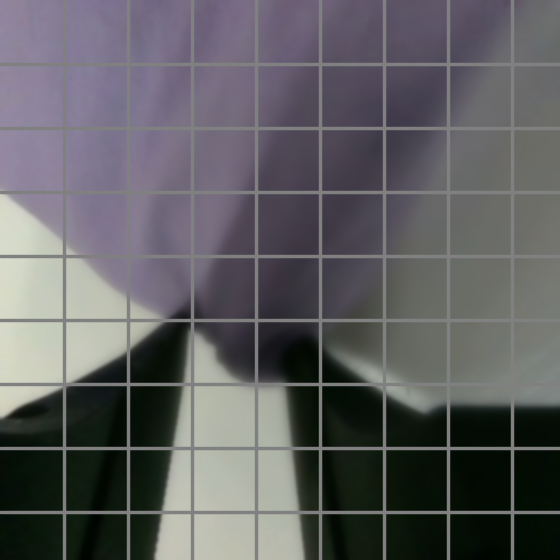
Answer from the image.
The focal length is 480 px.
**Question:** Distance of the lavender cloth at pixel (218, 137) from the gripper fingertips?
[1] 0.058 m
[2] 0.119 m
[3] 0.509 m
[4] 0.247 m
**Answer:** 1

